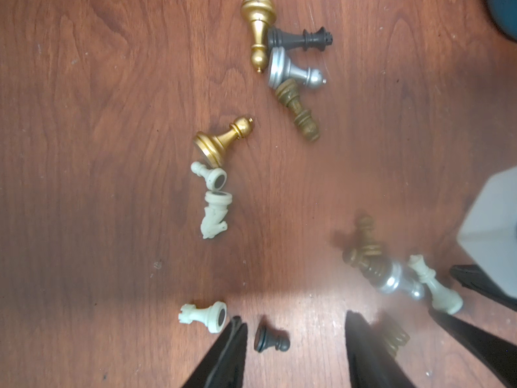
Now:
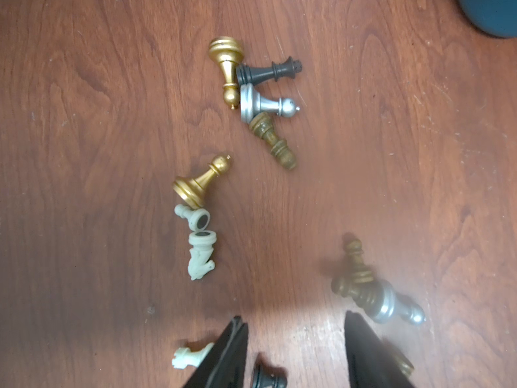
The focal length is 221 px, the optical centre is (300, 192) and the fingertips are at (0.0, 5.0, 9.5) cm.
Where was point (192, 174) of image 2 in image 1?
[213, 133]
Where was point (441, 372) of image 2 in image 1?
[432, 344]
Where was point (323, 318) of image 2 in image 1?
[329, 287]
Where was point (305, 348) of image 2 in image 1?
[309, 314]
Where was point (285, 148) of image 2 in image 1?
[309, 119]
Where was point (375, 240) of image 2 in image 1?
[385, 219]
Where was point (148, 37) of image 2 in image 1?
out of view
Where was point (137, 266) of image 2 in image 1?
[146, 220]
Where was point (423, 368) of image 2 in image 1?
[416, 340]
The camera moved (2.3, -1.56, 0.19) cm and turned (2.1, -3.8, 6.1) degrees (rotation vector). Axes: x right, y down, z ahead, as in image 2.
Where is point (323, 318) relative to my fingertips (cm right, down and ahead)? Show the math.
Same point in image 1: (329, 287)
Lens distortion: small
With the camera's turn undone = (329, 287) rotated by (-2.1, 3.8, -6.1) degrees = (355, 293)
Disparity in x = 355 − 323 = 32 px
Pixels from centre = 355 − 300 = 55 px
Depth = (focal length × move right − pixels from centre × move ahead) ÷ disparity = (221 × 2.3 − 55 × 0.19) ÷ 32 = (508.3 − 10.45) ÷ 32 = 497.85 ÷ 32 = 15.6 cm
Right of the camera ≈ 1.7 cm
Down from the camera ≈ 8.3 cm
From the fingertips = (right, down, depth) − fingertips = (1.7, 8.3, 15.6) − (0.0, 5.0, 9.5) = (1.7, 3.3, 6.1) cm
Between the fingers? no
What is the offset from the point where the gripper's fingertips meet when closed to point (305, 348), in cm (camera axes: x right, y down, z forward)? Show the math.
Same point in image 1: (309, 314)
Lens distortion: small
With the camera's turn undone = (309, 314) rotated by (-2.1, 3.8, -6.1) degrees = (338, 323)
Disparity in x = 338 − 305 = 33 px
Pixels from centre = 338 − 300 = 38 px
Depth = (focal length × move right − pixels from centre × move ahead) ÷ disparity = (221 × 2.3 − 38 × 0.19) ÷ 33 = (508.3 − 7.22) ÷ 33 = 501.08 ÷ 33 = 15.2 cm
Right of the camera ≈ 0.4 cm
Down from the camera ≈ 10.0 cm
From the fingertips = (right, down, depth) − fingertips = (0.4, 10.0, 15.2) − (0.0, 5.0, 9.5) = (0.4, 5.0, 5.7) cm
Between the fingers? no
